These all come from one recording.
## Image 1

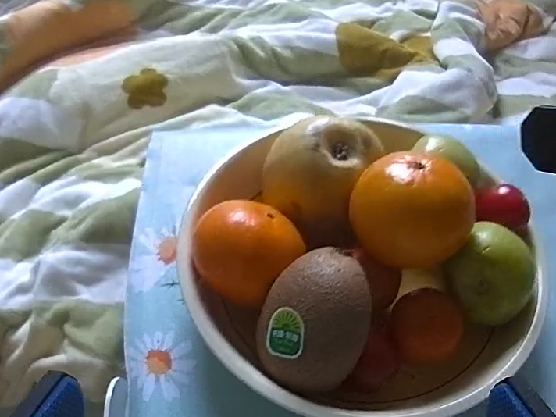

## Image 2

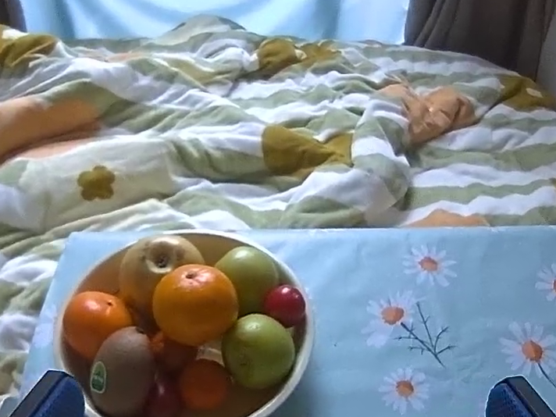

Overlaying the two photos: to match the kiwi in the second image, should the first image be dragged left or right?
Left

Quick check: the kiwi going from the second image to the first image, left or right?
Right

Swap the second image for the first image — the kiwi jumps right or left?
Right

